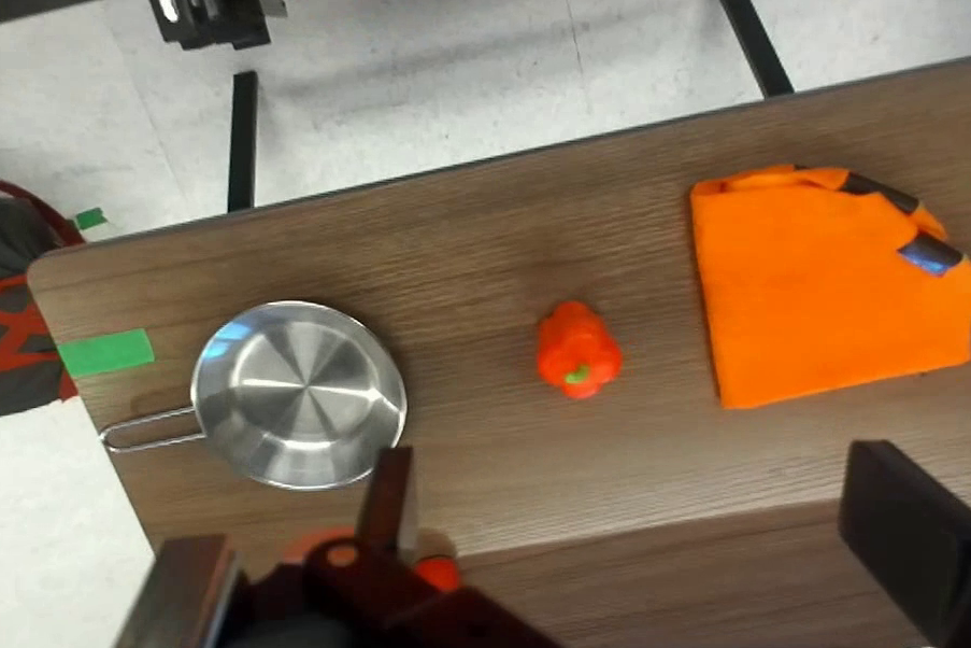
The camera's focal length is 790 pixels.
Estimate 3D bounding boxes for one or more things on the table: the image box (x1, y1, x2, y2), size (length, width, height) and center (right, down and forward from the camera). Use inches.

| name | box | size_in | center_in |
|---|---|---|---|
| orange-red object | [538, 301, 622, 399] | [1.7, 1.7, 2.5] | [2.2, 0.5, 19.2] |

